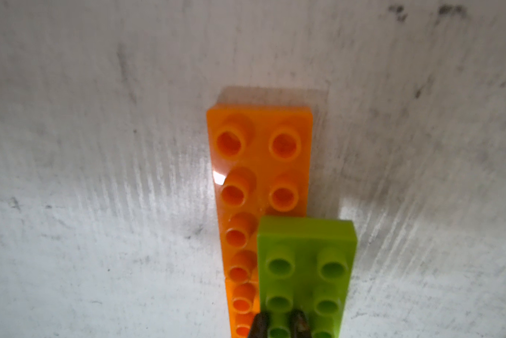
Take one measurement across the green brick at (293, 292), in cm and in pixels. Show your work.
True size ≈ 3.1 cm
Edge pixels: (259, 291), (347, 294)
Size in the image = sqrt((347 - 259)^2 + (294 - 291)^2) = 88 px
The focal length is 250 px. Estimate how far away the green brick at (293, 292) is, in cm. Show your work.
Depth = focal length * true size / size in the image = 250 * 3.1 / 88 = 8.8 cm
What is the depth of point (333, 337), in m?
0.09
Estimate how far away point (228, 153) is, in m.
0.08
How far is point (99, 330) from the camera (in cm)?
13.4
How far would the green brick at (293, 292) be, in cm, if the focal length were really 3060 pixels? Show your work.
Depth = focal length * true size / size in the image = 3060 * 3.1 / 88 = 107.8 cm
